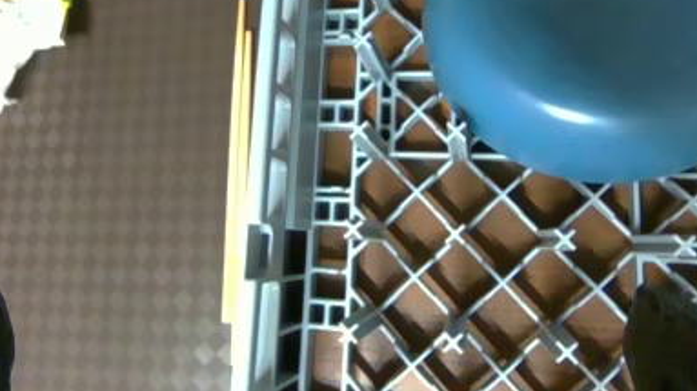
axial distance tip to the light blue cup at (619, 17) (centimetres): 20.7
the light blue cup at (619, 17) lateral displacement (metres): 0.140 right
